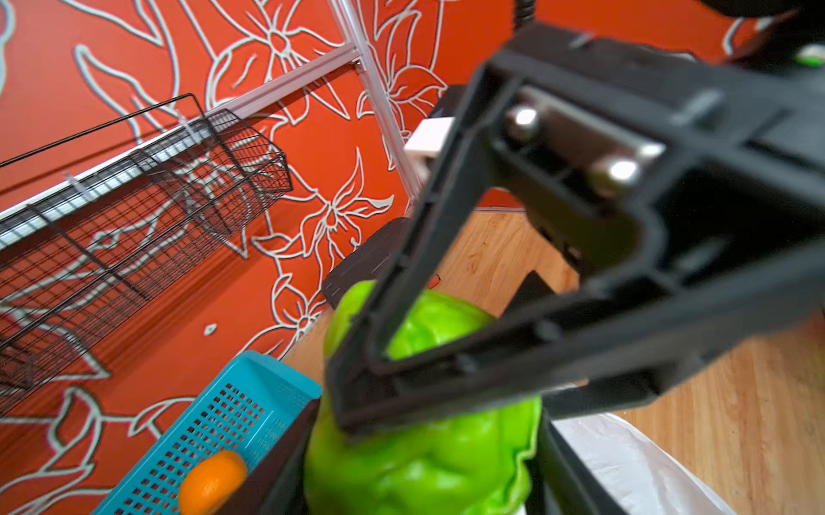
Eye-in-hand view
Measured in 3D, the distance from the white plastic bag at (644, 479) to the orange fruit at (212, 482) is 47.4 cm.
